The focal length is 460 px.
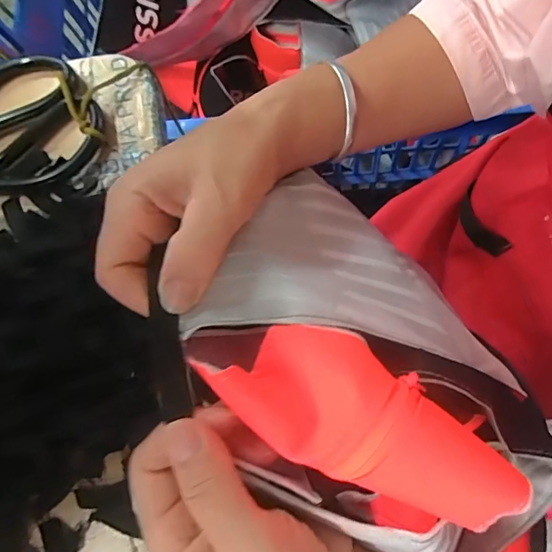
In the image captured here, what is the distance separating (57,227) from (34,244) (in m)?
0.02

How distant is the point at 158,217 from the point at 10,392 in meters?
0.15

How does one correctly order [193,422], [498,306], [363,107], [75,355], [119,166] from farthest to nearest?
[498,306] > [119,166] > [75,355] > [363,107] > [193,422]

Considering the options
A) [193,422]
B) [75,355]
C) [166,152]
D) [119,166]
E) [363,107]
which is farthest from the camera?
[119,166]

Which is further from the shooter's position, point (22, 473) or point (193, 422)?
point (22, 473)

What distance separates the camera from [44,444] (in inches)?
12.02

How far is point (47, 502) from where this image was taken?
0.31 meters

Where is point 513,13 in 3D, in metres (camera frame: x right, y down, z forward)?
(0.141, -0.155, 0.249)

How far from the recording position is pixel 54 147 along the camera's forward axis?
0.36m

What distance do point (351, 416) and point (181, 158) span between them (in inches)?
5.55

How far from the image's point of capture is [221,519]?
0.571ft

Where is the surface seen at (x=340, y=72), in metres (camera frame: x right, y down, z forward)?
(0.042, -0.124, 0.275)

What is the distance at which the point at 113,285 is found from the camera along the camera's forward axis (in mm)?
222

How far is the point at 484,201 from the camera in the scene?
1.360 feet

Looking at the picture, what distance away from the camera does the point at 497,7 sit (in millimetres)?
257

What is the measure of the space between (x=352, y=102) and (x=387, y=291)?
11.9 cm

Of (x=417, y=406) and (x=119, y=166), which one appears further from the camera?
(x=119, y=166)

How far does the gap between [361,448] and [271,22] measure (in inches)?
29.07

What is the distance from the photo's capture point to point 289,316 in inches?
8.42

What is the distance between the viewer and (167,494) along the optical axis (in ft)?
0.64

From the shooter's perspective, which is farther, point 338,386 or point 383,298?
point 383,298

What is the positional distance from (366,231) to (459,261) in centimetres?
21.6

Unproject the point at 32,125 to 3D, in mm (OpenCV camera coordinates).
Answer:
(-168, -107, 362)
